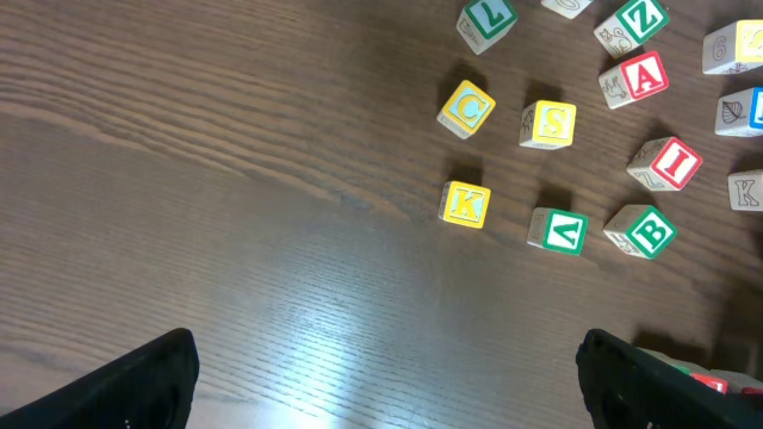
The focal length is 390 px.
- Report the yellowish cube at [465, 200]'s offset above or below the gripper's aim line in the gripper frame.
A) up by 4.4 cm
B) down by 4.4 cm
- B
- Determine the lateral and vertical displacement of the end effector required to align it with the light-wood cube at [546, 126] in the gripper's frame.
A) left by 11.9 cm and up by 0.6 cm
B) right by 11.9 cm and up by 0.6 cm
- B
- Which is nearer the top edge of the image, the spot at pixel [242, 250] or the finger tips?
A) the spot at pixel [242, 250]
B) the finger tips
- A
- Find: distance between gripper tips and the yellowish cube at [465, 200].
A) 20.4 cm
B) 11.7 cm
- A
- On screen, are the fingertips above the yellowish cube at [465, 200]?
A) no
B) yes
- A
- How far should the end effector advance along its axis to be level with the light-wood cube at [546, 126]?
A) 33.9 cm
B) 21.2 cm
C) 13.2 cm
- B
